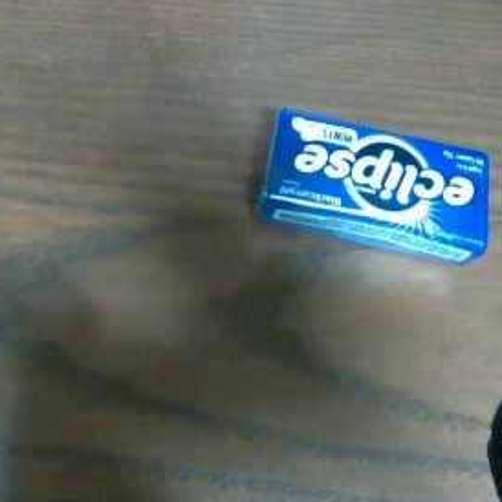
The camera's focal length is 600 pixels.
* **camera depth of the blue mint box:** 8 inches
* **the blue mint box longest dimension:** 3 inches
